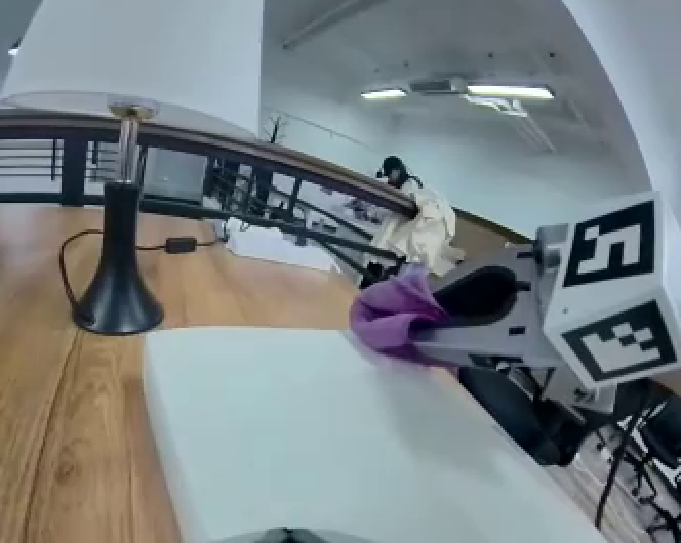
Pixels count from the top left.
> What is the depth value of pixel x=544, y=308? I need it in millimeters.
About 178 millimeters.
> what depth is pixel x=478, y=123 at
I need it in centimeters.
About 532.2 centimeters.
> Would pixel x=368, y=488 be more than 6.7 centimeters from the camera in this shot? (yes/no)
Yes.
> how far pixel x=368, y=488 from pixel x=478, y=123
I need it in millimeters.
Around 6294 millimeters, point to point.
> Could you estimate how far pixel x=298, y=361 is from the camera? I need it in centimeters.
It's about 19.5 centimeters away.
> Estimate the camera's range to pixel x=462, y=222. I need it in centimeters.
Maybe 534.2 centimeters.
